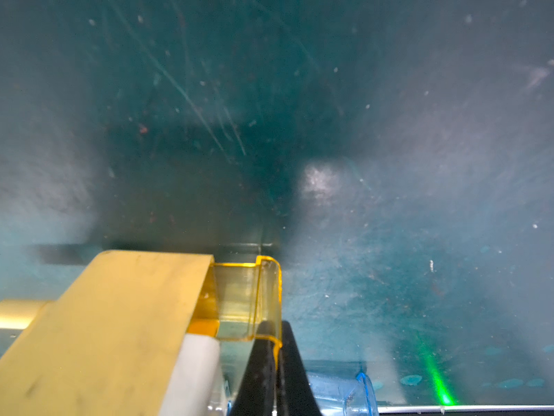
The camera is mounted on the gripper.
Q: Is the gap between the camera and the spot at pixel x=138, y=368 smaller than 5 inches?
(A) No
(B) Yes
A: (B) Yes
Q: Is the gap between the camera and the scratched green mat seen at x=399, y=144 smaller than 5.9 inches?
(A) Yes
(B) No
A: (A) Yes
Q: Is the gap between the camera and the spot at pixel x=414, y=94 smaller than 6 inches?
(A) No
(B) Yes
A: (B) Yes
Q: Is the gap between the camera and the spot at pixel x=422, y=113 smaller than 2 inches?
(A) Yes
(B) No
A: (B) No
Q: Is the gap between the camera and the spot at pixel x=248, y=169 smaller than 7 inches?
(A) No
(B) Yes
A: (B) Yes
